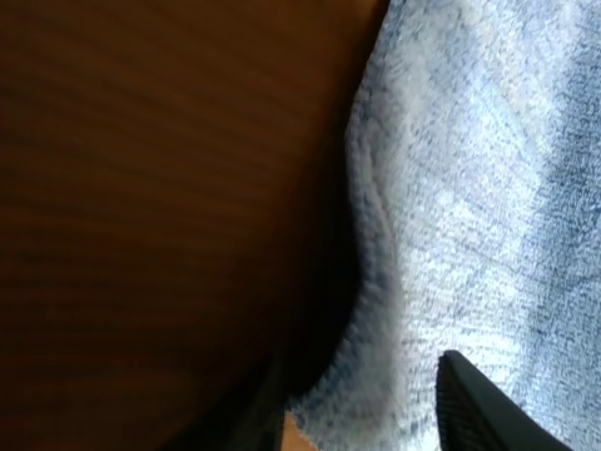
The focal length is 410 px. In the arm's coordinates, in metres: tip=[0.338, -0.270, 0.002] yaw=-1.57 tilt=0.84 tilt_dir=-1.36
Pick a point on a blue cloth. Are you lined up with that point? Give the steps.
Blue cloth: at (501, 130)
Where the gripper would land if lowered vertically: (348, 370)
Gap right in the image ~ 0.086 m
Gap up in the image ~ 0.051 m
Image right, in the arm's axes = (cos(yaw), sin(yaw)) = (cos(-1.57), sin(-1.57)) = (0.001, -1.000)
Image up, in the arm's axes = (-sin(yaw), cos(yaw)) = (1.000, 0.001)
Move = gap right * image right + gap up * image up = 0.086 * (0.001, -1.000) + 0.051 * (1.000, 0.001) = (0.051, -0.086) m
Target = tip + move = (0.338, -0.270) + (0.051, -0.086) = (0.389, -0.356) m
Length of the move = sqrt(0.051**2 + (-0.086)**2) = 0.100 m
Lined up (within 0.02 m)? 0.100 >= 0.02, so no
